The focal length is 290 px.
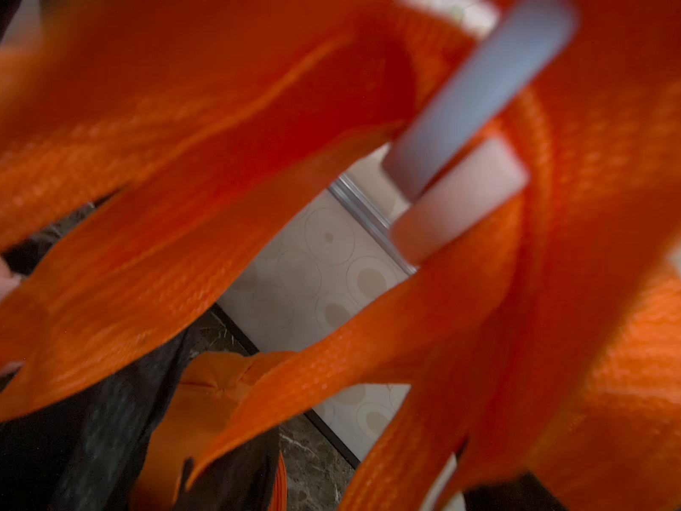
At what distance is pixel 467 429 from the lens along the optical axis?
0.06 metres

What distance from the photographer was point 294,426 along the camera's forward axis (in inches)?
24.40

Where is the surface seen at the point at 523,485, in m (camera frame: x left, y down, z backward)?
(-0.041, 0.048, -0.061)

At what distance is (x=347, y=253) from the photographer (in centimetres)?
52.4

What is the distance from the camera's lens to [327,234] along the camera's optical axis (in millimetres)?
530

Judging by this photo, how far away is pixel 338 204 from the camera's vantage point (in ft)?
1.63

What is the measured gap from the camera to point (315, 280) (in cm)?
57.8

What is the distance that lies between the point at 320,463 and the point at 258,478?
24.32 inches

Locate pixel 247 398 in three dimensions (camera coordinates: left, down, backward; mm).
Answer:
(22, 32, -72)

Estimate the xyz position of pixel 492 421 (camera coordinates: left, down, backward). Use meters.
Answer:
(-0.033, 0.034, -0.059)

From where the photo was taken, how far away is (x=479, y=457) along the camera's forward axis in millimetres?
60

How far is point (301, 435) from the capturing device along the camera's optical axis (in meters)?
0.62

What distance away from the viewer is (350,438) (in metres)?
0.68
